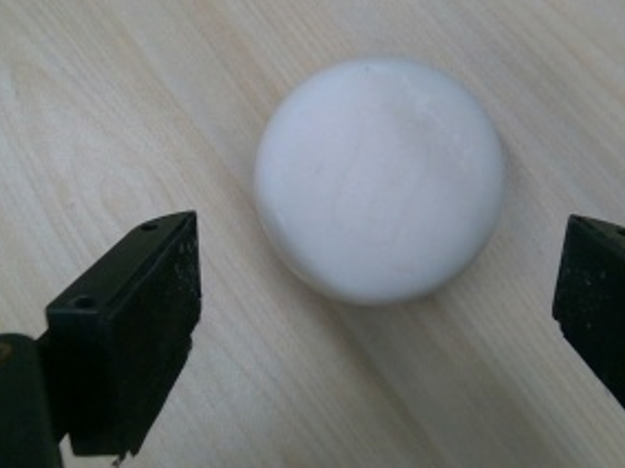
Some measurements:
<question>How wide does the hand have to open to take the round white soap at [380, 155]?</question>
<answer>6 cm</answer>
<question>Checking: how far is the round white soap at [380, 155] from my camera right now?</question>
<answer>12 cm</answer>
